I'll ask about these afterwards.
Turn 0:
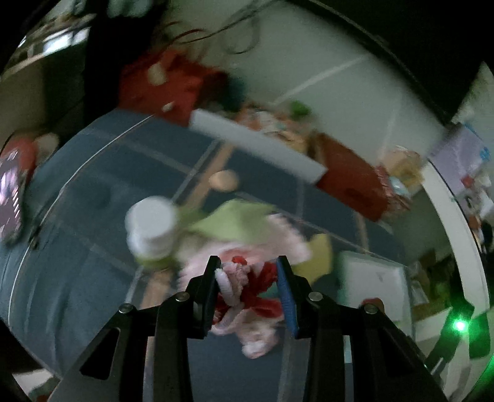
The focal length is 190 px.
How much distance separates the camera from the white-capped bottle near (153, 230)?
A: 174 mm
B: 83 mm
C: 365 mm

A

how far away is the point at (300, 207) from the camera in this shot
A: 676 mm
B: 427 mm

B

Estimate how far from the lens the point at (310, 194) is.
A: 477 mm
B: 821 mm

A

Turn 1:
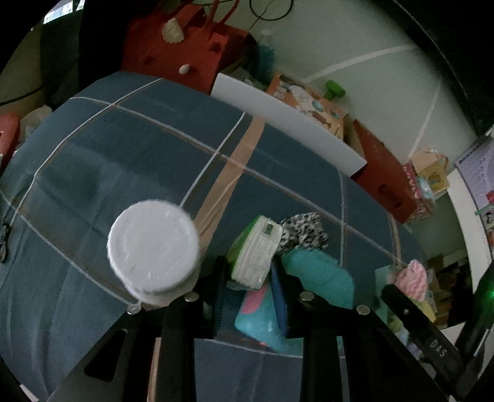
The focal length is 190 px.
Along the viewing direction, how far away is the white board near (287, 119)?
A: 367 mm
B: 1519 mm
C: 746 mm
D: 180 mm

A

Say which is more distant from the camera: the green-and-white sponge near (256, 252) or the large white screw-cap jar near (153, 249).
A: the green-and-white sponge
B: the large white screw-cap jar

A

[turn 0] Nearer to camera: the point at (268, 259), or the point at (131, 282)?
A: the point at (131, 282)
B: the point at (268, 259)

B

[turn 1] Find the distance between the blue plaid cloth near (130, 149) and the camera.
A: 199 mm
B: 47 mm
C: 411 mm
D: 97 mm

A

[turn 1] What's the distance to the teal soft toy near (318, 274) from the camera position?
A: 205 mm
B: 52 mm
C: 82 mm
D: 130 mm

D

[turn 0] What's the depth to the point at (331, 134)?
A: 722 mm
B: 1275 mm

A

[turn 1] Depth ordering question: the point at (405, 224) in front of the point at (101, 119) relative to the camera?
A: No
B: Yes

A

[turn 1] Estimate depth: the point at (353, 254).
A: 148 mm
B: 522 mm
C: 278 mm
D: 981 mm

C

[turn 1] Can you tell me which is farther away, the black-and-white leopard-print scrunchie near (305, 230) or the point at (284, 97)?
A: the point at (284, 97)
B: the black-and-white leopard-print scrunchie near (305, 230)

A

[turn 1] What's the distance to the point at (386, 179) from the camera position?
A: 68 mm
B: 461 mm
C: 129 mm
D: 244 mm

B

